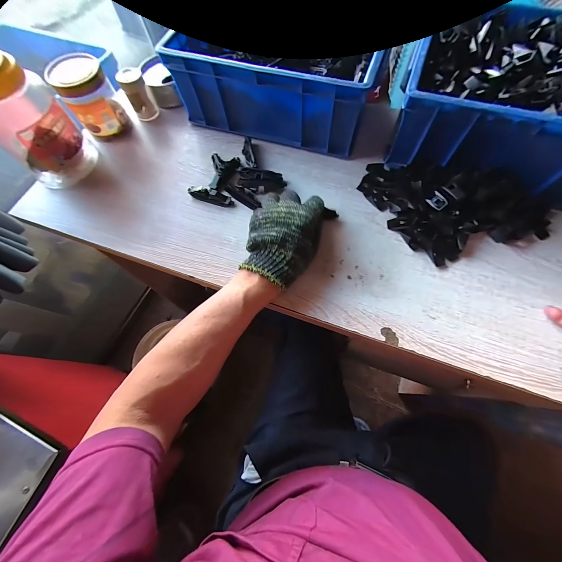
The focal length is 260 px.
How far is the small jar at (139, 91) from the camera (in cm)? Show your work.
Edges: (124, 67), (151, 121)
Actual size ~ 11.6 cm
Size in the image = sqrt((151 - 124)**2 + (121 - 67)**2) = 60 px
Distance = focal length * actual size / size in the image = 260 * 11.6 / 60 = 50.3 cm
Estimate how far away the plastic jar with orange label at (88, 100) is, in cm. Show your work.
Edges: (60, 56), (124, 132)
Actual size ~ 18.3 cm
Size in the image = sqrt((124 - 60)**2 + (132 - 56)**2) = 99 px
Distance = focal length * actual size / size in the image = 260 * 18.3 / 99 = 48.1 cm
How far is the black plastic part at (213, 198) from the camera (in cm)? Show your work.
Edges: (187, 189), (234, 203)
Actual size ~ 8.3 cm
Size in the image = sqrt((234 - 187)**2 + (203 - 189)**2) = 49 px
Distance = focal length * actual size / size in the image = 260 * 8.3 / 49 = 44.0 cm
